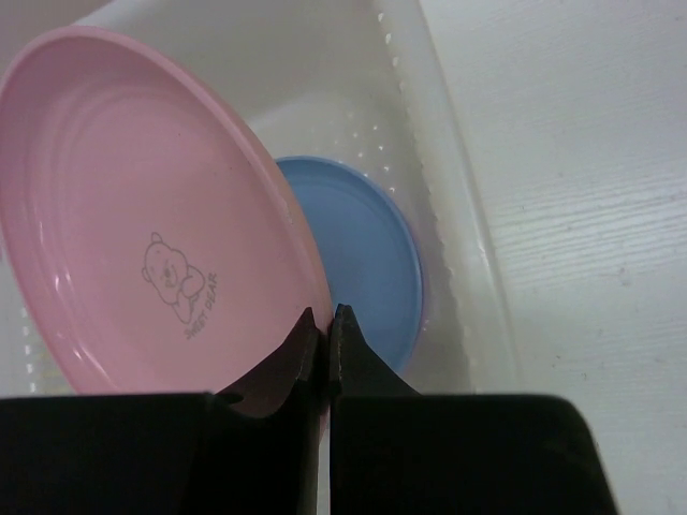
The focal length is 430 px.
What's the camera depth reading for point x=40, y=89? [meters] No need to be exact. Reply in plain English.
Maybe 0.17 m.
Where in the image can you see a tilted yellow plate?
No tilted yellow plate in view, so I can't say.
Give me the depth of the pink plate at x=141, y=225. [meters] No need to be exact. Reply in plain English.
Depth: 0.19 m.
